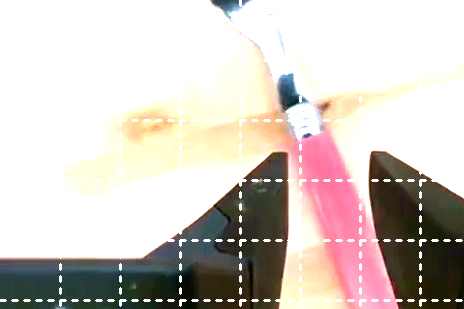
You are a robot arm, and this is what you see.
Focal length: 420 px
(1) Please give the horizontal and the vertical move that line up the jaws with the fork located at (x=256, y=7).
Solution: Left: 21 millimeters and up: 37 millimeters.
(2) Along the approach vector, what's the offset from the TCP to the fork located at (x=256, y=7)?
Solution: Approximately 48 millimeters.
